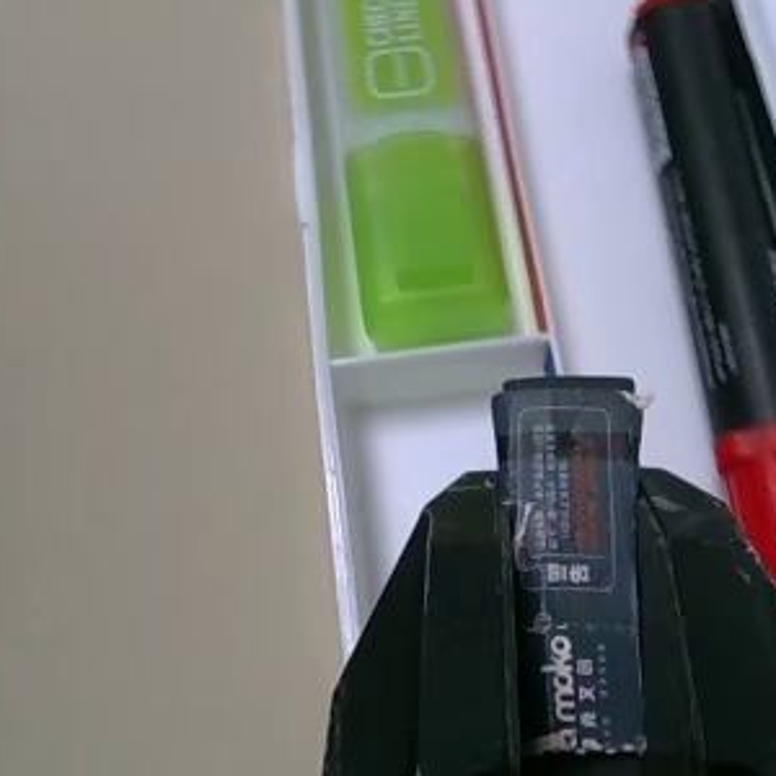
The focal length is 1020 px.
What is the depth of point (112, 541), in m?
0.165
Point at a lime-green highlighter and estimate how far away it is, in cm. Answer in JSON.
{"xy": [417, 179], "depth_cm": 17.8}
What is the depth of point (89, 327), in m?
0.180
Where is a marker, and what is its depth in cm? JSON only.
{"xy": [774, 456], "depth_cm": 15.7}
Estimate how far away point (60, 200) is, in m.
0.190
